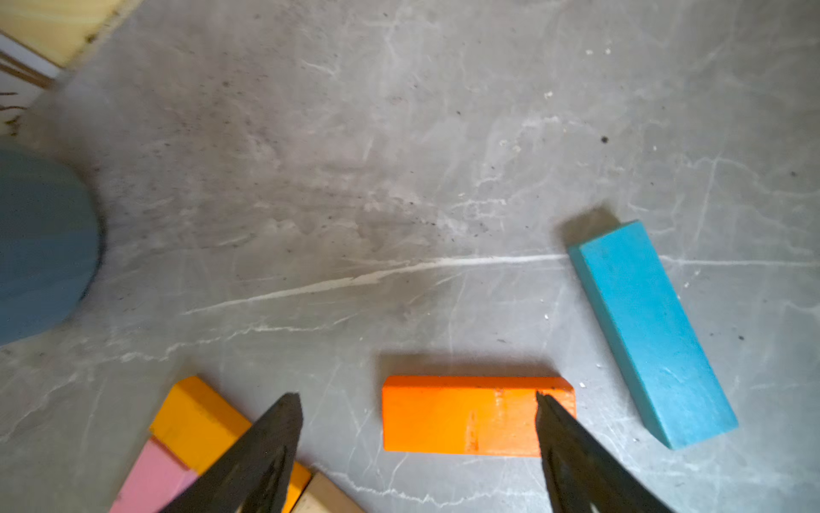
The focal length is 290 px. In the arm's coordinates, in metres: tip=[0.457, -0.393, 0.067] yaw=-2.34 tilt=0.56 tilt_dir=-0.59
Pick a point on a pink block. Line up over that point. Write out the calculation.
Pink block: at (160, 478)
Going straight down, the gripper lands at: (424, 359)
Offset right in the image ≈ -0.140 m
Offset up in the image ≈ -0.058 m
Image right, in the arm's axes = (cos(yaw), sin(yaw)) = (cos(-2.34), sin(-2.34)) = (-0.696, -0.718)
Image up, in the arm's axes = (-sin(yaw), cos(yaw)) = (0.718, -0.696)
Move = offset right × image right + offset up × image up = -0.140 × (-0.696, -0.718) + (-0.058) × (0.718, -0.696) = (0.056, 0.141) m
New position = tip + move = (0.457, -0.393) + (0.056, 0.141) = (0.513, -0.252) m
Length of the move = √(0.056² + 0.141²) = 0.152 m
Lined up already (within 0.02 m)? 0.152 ≥ 0.02, so no
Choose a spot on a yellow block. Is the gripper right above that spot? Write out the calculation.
Yellow block: at (197, 424)
Going straight down, the gripper lands at: (424, 359)
Offset right in the image ≈ -0.119 m
Offset up in the image ≈ -0.031 m
Image right, in the arm's axes = (cos(yaw), sin(yaw)) = (cos(-2.34), sin(-2.34)) = (-0.696, -0.718)
Image up, in the arm's axes = (-sin(yaw), cos(yaw)) = (0.718, -0.696)
Move = offset right × image right + offset up × image up = -0.119 × (-0.696, -0.718) + (-0.031) × (0.718, -0.696) = (0.061, 0.107) m
New position = tip + move = (0.457, -0.393) + (0.061, 0.107) = (0.518, -0.286) m
Length of the move = √(0.061² + 0.107²) = 0.123 m
Lined up (within 0.02 m)? 0.123 ≥ 0.02, so no
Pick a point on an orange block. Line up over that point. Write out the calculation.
Orange block: at (448, 415)
Going straight down, the gripper lands at: (424, 359)
Offset right in the image ≈ 0.012 m
Offset up in the image ≈ -0.021 m
Image right, in the arm's axes = (cos(yaw), sin(yaw)) = (cos(-2.34), sin(-2.34)) = (-0.696, -0.718)
Image up, in the arm's axes = (-sin(yaw), cos(yaw)) = (0.718, -0.696)
Move = offset right × image right + offset up × image up = 0.012 × (-0.696, -0.718) + (-0.021) × (0.718, -0.696) = (-0.023, 0.006) m
New position = tip + move = (0.457, -0.393) + (-0.023, 0.006) = (0.434, -0.387) m
Length of the move = √((-0.023)² + 0.006²) = 0.024 m
Lined up already (within 0.02 m)? 0.024 ≥ 0.02, so no
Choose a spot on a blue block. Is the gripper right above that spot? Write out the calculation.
Blue block: at (679, 396)
Going straight down, the gripper lands at: (424, 359)
Offset right in the image ≈ 0.113 m
Offset up in the image ≈ -0.009 m
Image right, in the arm's axes = (cos(yaw), sin(yaw)) = (cos(-2.34), sin(-2.34)) = (-0.696, -0.718)
Image up, in the arm's axes = (-sin(yaw), cos(yaw)) = (0.718, -0.696)
Move = offset right × image right + offset up × image up = 0.113 × (-0.696, -0.718) + (-0.009) × (0.718, -0.696) = (-0.085, -0.075) m
New position = tip + move = (0.457, -0.393) + (-0.085, -0.075) = (0.372, -0.468) m
Length of the move = √((-0.085)² + (-0.075)²) = 0.113 m
Lined up (within 0.02 m)? 0.113 ≥ 0.02, so no
